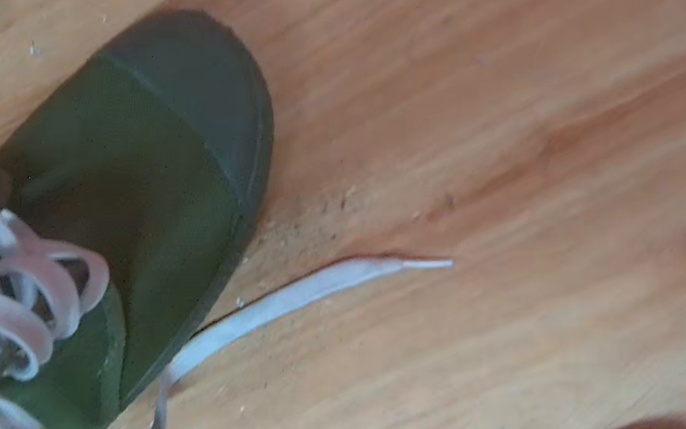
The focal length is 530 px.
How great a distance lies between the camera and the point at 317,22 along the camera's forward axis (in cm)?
25.2

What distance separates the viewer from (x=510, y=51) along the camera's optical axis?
248 millimetres

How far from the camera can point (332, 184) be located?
0.236 metres

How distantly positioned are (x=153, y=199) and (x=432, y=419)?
0.443ft

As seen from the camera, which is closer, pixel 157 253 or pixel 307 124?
pixel 157 253

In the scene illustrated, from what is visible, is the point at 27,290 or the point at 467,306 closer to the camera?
the point at 27,290

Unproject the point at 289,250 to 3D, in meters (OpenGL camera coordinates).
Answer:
(-0.024, -0.015, -0.230)

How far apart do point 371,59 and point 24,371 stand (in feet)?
0.602

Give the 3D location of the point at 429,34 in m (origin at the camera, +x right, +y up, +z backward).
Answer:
(0.034, 0.070, -0.250)

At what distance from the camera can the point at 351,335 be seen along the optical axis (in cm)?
22.2

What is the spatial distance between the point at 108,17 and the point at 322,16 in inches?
4.08

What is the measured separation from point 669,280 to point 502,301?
6.0cm

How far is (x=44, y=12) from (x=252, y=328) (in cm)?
18.1

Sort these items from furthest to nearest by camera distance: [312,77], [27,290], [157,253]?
[312,77] > [157,253] > [27,290]

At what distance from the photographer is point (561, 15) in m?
0.251

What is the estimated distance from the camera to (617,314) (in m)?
0.226

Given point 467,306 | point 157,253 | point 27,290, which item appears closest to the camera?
point 27,290

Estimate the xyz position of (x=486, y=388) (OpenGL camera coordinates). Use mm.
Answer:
(54, -65, -219)

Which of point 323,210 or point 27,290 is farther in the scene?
point 323,210

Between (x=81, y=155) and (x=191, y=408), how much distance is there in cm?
10.7

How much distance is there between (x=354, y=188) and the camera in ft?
0.772

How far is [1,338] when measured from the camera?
0.430 ft

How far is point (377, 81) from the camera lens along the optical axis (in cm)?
24.5
